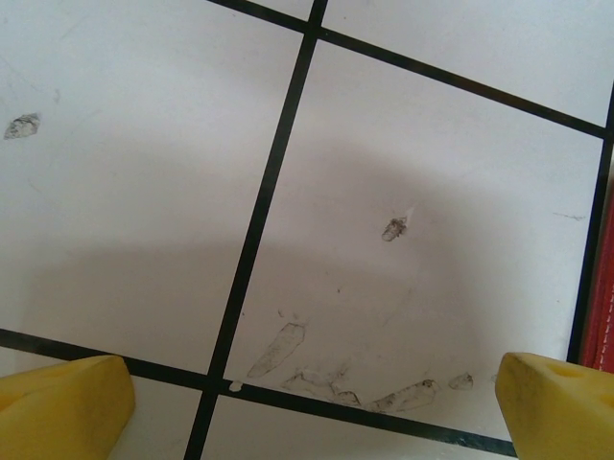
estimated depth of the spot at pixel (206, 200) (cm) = 9.9
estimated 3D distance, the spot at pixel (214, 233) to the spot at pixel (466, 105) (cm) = 8.3
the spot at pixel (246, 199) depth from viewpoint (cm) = 10.1
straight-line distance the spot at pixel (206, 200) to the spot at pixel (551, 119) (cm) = 10.7
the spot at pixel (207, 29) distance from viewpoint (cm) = 10.3
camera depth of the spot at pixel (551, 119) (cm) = 11.7
